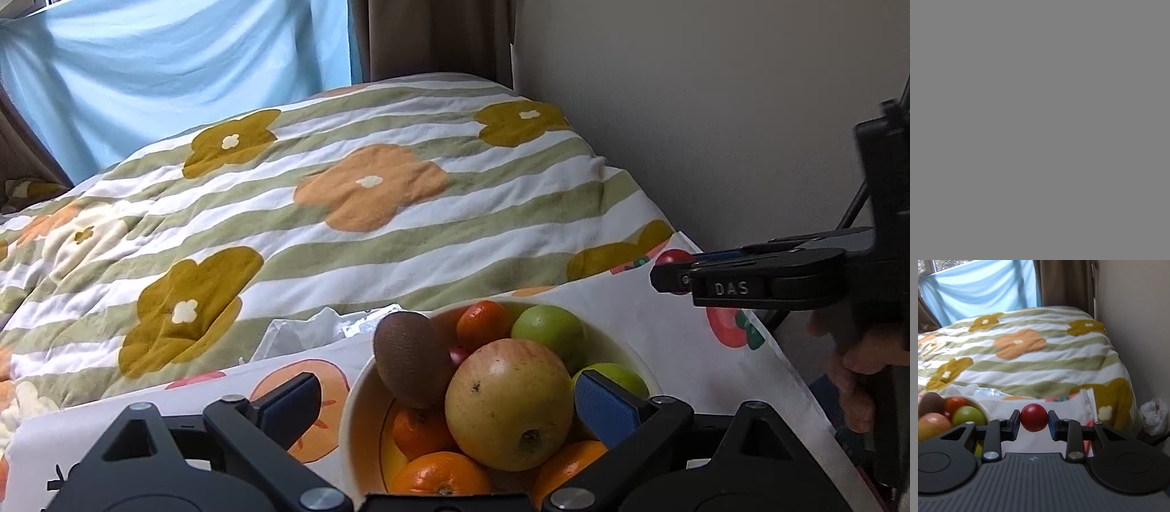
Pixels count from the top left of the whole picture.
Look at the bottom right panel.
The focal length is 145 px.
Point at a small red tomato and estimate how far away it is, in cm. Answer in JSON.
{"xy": [1034, 420], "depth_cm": 13.2}
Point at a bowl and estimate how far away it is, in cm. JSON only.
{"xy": [976, 405], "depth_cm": 22.0}
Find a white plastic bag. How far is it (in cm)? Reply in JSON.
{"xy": [1154, 415], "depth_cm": 42.6}
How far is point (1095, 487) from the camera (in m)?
0.037
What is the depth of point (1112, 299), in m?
0.761
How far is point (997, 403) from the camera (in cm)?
26.2
